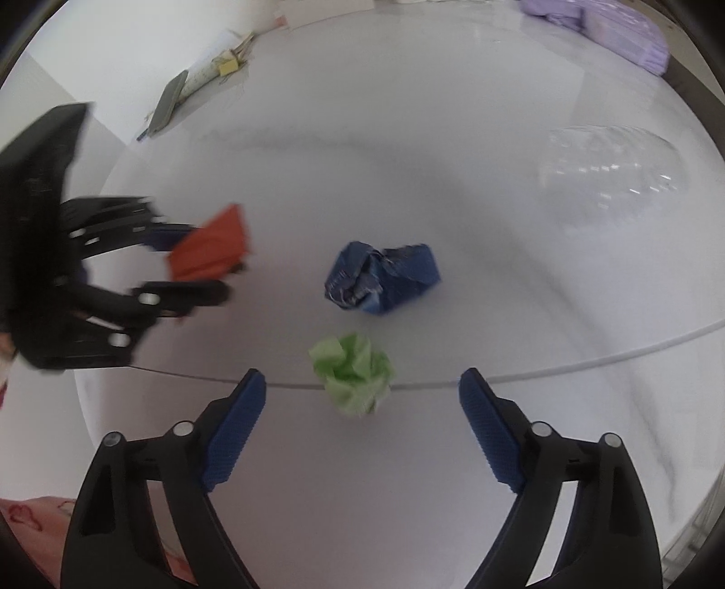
> What distance is the surface at (421,79) from the camera at?
(A) 12.9 cm
(B) 21.6 cm
(B) 21.6 cm
> What distance is the surface at (360,161) from the camera at?
(A) 76.1 cm
(B) 149.5 cm
(C) 38.7 cm
(D) 19.7 cm
(D) 19.7 cm
> What distance is the surface at (345,275) from the camera at?
(A) 6.8 cm
(B) 13.9 cm
(B) 13.9 cm
> What distance is the surface at (505,95) from the camera at?
(A) 30.3 cm
(B) 18.7 cm
(C) 48.9 cm
(B) 18.7 cm
> What distance is the surface at (169,150) from the camera at?
(A) 45.6 cm
(B) 31.0 cm
(C) 21.0 cm
(D) 67.2 cm
(B) 31.0 cm
